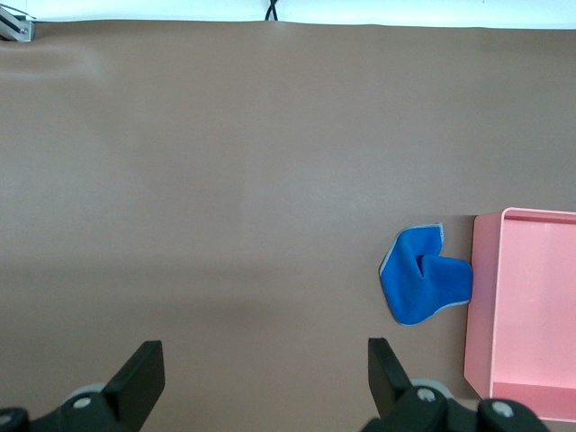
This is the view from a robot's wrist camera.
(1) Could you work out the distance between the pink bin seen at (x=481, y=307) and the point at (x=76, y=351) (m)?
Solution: roughly 0.73 m
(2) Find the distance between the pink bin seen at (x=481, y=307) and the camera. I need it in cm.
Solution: roughly 58 cm
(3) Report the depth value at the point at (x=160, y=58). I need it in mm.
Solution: roughly 647 mm
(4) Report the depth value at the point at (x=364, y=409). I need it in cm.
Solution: roughly 64 cm
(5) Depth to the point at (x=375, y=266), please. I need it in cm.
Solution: roughly 64 cm
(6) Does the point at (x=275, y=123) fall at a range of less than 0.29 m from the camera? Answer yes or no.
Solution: no
